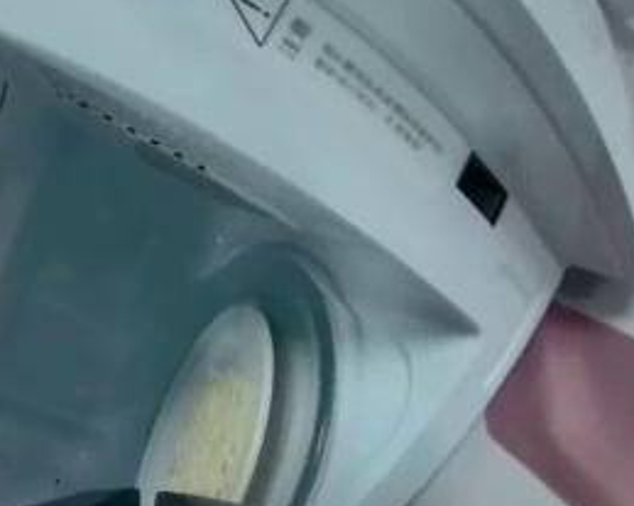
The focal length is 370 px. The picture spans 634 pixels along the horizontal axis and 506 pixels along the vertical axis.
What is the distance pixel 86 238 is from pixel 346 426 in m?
0.258

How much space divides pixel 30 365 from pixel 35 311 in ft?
0.196

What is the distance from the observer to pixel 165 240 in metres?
0.310

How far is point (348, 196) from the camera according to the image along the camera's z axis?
0.299ft

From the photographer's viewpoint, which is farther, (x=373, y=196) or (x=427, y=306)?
(x=427, y=306)

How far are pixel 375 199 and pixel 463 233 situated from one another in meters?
0.034

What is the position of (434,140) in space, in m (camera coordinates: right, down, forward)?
(0.031, -0.028, 0.101)

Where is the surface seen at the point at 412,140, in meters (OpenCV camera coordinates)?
(0.024, -0.027, 0.097)

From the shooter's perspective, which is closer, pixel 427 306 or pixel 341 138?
pixel 341 138

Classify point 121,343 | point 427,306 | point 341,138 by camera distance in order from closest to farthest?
1. point 341,138
2. point 427,306
3. point 121,343

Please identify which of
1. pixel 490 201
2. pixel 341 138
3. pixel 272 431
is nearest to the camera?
pixel 341 138

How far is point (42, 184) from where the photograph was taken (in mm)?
242

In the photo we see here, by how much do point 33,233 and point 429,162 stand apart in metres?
0.300

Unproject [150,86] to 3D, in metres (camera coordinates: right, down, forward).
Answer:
(-0.030, -0.034, 0.065)

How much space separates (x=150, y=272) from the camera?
0.309m

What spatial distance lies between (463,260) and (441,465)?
9.7 centimetres

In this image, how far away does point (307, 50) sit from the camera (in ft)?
0.260

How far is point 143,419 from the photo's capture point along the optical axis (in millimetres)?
287

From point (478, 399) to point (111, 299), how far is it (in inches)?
11.41

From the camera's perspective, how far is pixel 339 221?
0.095 m

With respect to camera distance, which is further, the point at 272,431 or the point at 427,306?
the point at 272,431

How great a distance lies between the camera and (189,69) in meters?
0.068

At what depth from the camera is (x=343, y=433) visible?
0.147 metres
